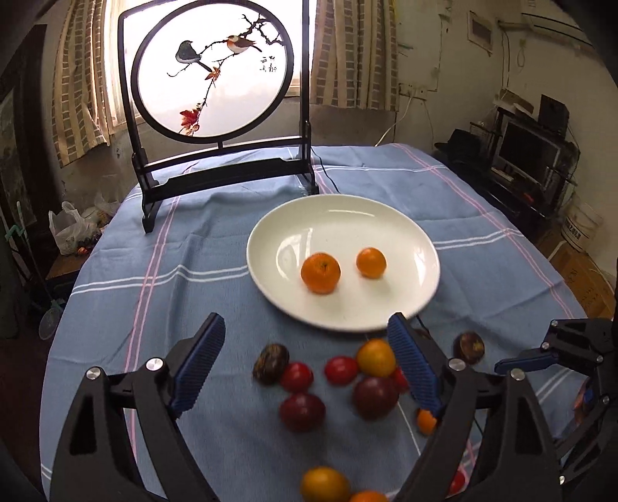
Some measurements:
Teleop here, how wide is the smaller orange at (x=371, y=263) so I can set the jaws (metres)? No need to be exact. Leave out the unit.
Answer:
0.04
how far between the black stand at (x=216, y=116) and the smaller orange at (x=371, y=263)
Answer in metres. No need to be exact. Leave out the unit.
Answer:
0.37
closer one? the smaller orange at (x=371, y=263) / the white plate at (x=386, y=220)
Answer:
smaller orange
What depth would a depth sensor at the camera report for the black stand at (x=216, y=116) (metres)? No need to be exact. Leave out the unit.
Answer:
0.36
